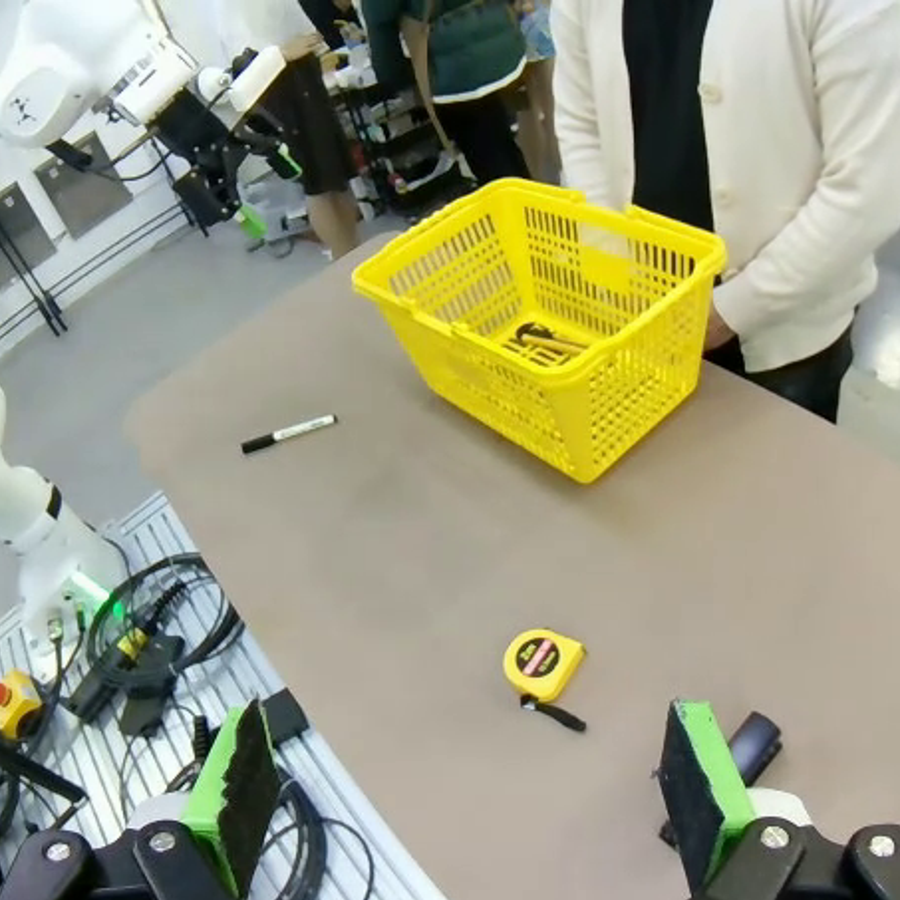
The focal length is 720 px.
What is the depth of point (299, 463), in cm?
89.8
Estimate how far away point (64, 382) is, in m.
3.273
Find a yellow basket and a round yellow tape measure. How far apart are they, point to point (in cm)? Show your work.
Yellow basket: pixel (545, 308), depth ≈ 92.8 cm
Round yellow tape measure: pixel (541, 660), depth ≈ 60.5 cm
Gap in the image plane ≈ 39.1 cm
Depth gap = 92.8 − 60.5 = 32.3 cm
Distance = √(gap in the image plane² + depth gap²) = √(39.1² + 32.3²) = 50.7 cm
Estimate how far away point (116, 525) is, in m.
1.151
